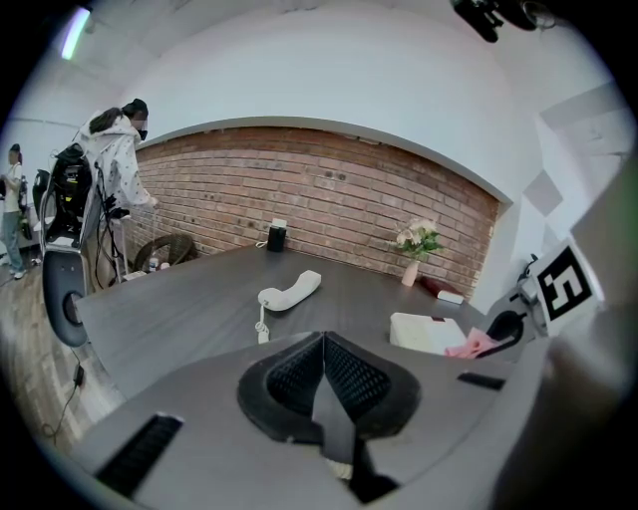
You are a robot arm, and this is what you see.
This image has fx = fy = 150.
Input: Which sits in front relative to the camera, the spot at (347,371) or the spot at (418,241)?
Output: spot at (347,371)
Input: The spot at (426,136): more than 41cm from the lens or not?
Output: Yes
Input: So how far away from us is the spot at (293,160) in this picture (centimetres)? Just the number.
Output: 73.3
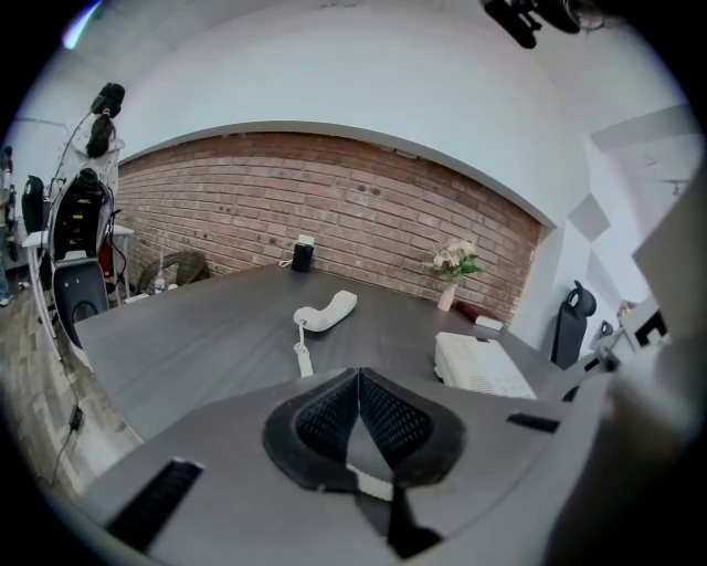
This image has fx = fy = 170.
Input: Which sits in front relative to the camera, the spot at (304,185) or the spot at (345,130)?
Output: spot at (345,130)
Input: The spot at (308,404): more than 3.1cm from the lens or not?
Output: Yes
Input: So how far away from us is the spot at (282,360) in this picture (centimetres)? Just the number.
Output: 20.5
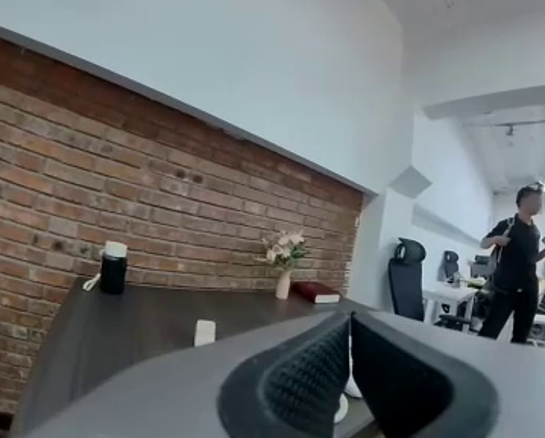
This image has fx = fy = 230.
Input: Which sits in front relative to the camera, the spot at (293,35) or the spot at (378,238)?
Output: spot at (293,35)
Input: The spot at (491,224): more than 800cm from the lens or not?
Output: No
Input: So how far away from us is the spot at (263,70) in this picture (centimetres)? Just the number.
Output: 90.3
